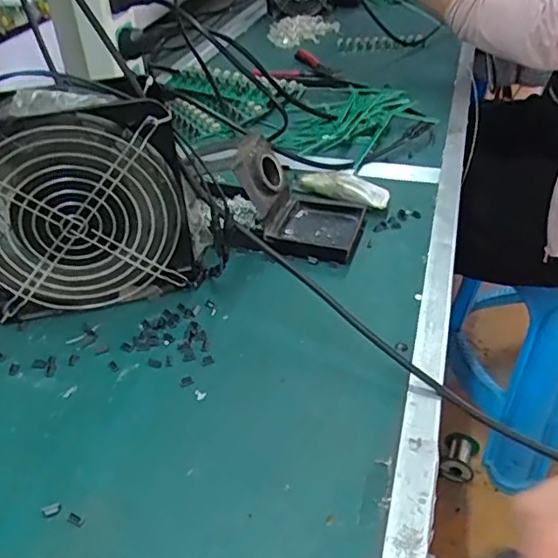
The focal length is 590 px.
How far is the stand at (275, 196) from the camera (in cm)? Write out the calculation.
Opposite edges: (210, 156), (353, 255)
True span: about 14.4 cm
Apparent span = sqrt((353 - 210)^2 + (255 - 156)^2) = 174 px
Depth = focal length * true span / apparent span = 590 * 14.4 / 174 = 48.8 cm
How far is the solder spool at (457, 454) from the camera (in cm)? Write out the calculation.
Opposite edges: (459, 432), (459, 483)
True span: about 9.8 cm
Apparent span = 483 - 432 = 51 px
Depth = focal length * true span / apparent span = 590 * 9.8 / 51 = 113.4 cm
